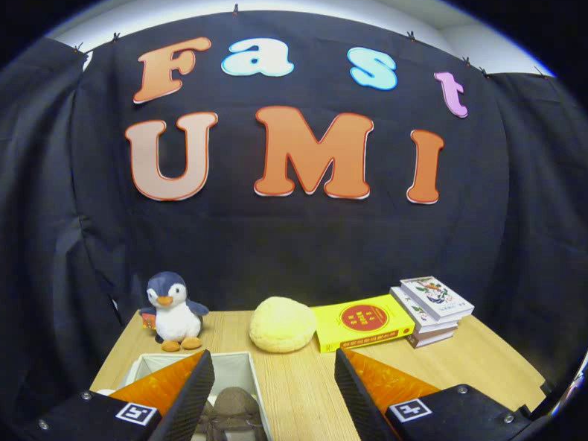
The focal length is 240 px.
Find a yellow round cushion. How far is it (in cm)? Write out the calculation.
Pixel: (283, 325)
Endpoints: (252, 316), (312, 336)
Size in the image = √((312 - 252)² + (336 - 316)²) = 63 px
Physical size ≈ 15.2 cm
Depth = focal length × physical size / size in the image = 240 × 15.2 / 63 = 57.9 cm
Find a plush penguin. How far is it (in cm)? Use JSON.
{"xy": [180, 313], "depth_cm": 55.1}
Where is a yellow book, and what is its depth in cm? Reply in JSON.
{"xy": [362, 322], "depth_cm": 60.6}
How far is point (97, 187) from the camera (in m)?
0.670
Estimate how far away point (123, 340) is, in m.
0.571
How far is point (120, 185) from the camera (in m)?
0.710
